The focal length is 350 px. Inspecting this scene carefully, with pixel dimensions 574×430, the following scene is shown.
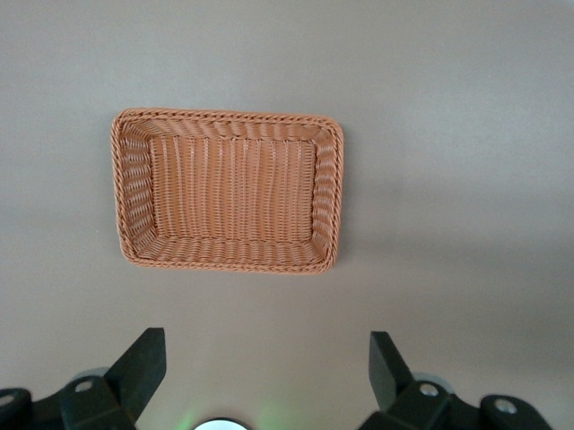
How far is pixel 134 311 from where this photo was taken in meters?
0.634

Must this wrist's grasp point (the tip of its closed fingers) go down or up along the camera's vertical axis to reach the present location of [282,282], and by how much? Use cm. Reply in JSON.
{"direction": "down", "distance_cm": 5.2}

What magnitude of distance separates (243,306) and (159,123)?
34.4 cm

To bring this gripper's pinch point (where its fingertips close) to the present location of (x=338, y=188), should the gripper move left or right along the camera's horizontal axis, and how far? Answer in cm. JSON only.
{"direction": "right", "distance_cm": 8.4}

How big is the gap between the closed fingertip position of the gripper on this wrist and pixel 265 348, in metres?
0.522

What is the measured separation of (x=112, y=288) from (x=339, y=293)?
1.345 ft

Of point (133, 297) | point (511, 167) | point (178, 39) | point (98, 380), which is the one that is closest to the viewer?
point (98, 380)

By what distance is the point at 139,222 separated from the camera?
57.2 cm

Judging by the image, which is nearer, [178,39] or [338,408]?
[178,39]

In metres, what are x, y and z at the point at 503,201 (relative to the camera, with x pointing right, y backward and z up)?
(0.368, -0.595, 0.031)

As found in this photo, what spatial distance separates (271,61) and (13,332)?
0.675m

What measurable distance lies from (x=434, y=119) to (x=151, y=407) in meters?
0.746

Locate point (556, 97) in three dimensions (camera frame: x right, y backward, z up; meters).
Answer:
(0.432, -0.559, 0.197)

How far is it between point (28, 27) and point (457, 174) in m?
0.721

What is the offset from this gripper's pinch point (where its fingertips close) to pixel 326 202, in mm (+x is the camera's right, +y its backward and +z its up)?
(69, -390, 88)

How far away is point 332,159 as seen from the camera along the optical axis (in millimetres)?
528

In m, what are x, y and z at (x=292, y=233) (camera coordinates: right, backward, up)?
(0.005, -0.606, -0.025)

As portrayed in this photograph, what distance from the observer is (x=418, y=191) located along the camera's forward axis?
0.590 meters

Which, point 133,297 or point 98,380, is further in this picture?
point 133,297

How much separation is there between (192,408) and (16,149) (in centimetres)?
56.6

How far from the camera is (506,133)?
57.1cm

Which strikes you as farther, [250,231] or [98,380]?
[250,231]

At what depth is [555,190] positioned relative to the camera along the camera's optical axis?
23.27 inches

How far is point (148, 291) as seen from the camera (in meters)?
0.626

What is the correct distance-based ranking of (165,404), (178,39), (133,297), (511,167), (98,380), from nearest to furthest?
(98,380) < (178,39) < (511,167) < (133,297) < (165,404)

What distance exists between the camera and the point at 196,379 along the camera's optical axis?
66.6cm

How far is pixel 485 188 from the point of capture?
1.935 feet
